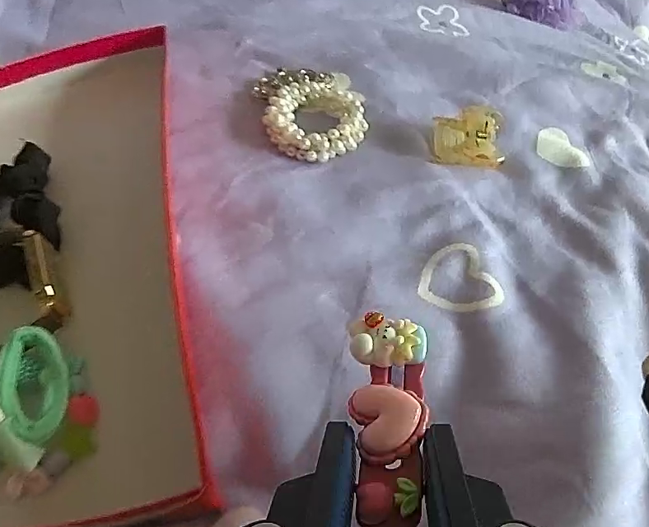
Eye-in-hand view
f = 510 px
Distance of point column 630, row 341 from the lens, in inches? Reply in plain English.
Measured from the camera, point column 630, row 341 is 7.6 inches away.
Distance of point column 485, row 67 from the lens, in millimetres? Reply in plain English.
In this image, the depth of point column 485, row 67 is roughly 328 millimetres.
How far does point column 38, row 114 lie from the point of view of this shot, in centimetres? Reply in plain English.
In this image, the depth of point column 38, row 114 is roughly 27.8 centimetres.
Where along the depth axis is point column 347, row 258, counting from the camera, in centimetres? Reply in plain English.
Looking through the camera, point column 347, row 258 is about 21.8 centimetres away.
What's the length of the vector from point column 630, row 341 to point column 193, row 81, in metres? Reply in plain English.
The distance from point column 630, row 341 to point column 193, row 81 is 0.285 metres.
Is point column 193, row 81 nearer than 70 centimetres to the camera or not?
Yep.
